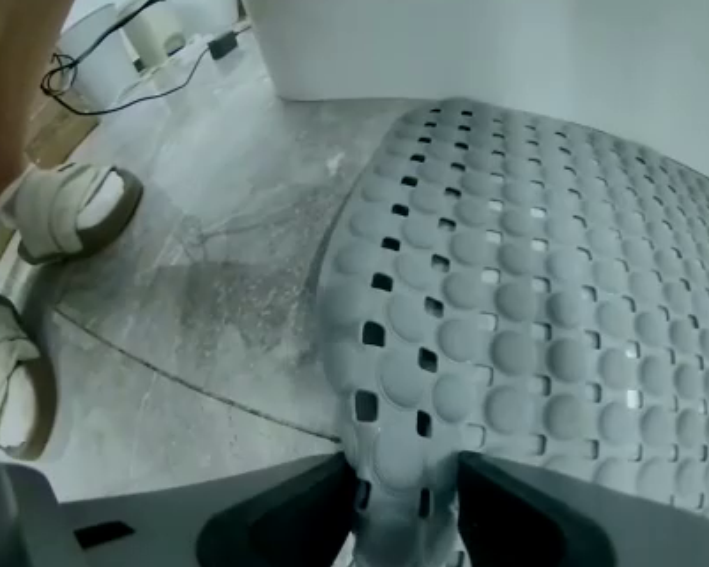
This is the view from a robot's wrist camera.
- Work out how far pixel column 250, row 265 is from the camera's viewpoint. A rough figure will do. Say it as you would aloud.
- eighteen centimetres
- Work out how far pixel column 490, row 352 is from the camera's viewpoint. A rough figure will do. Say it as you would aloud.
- eleven centimetres
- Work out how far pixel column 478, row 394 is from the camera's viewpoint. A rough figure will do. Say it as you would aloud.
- ten centimetres
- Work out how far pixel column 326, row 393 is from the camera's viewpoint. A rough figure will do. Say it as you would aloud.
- thirteen centimetres
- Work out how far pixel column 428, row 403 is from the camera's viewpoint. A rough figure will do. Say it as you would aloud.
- ten centimetres
